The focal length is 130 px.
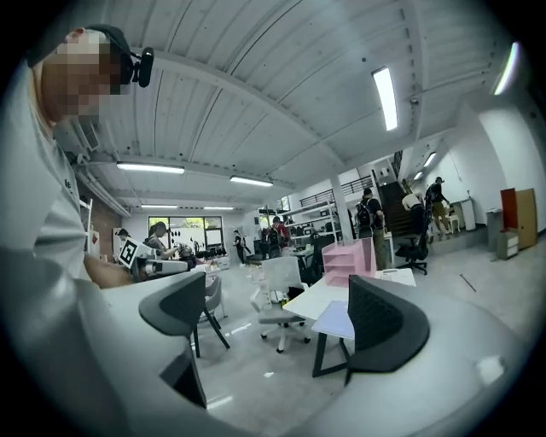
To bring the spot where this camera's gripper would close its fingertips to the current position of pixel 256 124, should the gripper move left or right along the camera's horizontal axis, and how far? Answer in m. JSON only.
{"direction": "left", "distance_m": 0.273}

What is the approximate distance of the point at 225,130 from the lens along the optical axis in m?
1.82

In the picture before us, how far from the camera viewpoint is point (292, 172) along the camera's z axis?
3.74 m

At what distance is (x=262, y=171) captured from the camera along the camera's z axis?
11.174 ft

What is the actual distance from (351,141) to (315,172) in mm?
1583

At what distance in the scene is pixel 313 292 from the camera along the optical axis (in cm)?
80.0

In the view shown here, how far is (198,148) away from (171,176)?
1.42 meters

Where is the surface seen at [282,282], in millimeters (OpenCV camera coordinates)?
(107, 811, 1434)

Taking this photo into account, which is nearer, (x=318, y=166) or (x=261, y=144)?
(x=261, y=144)

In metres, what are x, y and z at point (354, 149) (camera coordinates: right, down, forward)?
(2.048, -1.640, 2.769)

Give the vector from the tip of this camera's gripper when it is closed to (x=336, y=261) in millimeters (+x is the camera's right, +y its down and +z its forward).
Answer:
(446, 279, 715)

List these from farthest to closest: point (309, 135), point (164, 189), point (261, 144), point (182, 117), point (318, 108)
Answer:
point (164, 189) → point (261, 144) → point (309, 135) → point (318, 108) → point (182, 117)

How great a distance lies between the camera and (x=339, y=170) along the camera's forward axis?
344.4 centimetres

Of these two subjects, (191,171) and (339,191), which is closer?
(191,171)

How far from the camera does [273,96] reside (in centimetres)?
136.3

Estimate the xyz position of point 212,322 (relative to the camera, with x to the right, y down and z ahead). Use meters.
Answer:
(-0.602, 1.067, 0.982)

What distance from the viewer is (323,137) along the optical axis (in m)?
2.30

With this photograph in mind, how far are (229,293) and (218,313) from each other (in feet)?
3.19

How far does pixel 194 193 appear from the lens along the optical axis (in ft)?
13.36

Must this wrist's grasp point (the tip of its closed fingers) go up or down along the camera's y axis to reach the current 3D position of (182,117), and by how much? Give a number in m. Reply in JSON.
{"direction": "up", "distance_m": 1.431}

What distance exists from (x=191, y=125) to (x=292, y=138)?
5.818 feet

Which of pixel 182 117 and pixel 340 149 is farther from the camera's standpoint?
pixel 340 149

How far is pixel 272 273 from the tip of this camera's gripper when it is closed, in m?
1.54

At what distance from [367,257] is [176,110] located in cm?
274.1

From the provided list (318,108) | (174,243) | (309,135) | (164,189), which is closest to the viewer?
(318,108)

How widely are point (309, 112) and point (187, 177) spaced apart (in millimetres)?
3189

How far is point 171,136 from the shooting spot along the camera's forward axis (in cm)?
161.4
